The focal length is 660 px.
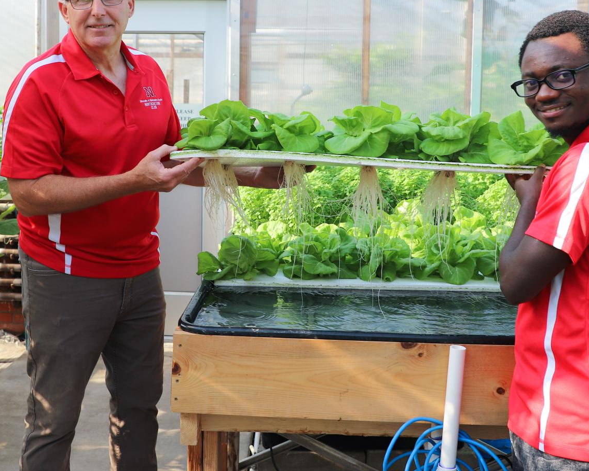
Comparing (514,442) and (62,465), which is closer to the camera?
(514,442)

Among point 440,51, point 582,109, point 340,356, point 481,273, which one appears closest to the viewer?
point 582,109

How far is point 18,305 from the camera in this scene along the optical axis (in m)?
4.42

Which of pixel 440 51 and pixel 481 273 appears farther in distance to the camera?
pixel 440 51

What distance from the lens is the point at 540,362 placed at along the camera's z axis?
1309 mm

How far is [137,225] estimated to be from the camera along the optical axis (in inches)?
76.8

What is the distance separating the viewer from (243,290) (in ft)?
7.21

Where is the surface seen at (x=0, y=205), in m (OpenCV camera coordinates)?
(-1.90, -0.20, 4.31)

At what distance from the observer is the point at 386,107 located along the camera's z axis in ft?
6.41

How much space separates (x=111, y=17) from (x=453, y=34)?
2638 millimetres

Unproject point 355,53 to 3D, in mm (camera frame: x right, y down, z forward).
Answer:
(370, -1108, 4009)

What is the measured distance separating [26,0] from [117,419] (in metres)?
3.07

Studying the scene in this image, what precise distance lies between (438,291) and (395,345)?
585 mm

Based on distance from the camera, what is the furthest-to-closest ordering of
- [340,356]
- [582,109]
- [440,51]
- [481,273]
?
[440,51] > [481,273] > [340,356] > [582,109]

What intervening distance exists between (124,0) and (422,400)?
1.38m

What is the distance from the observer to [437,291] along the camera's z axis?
87.6 inches

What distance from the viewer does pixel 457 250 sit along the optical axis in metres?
2.31

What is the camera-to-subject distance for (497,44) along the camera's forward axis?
396cm

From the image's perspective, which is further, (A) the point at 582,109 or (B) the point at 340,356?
(B) the point at 340,356

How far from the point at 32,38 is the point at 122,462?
301 centimetres

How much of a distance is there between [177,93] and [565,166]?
3326mm

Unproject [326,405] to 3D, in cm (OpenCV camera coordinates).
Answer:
(8, 43, 170)

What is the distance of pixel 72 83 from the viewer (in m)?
1.80
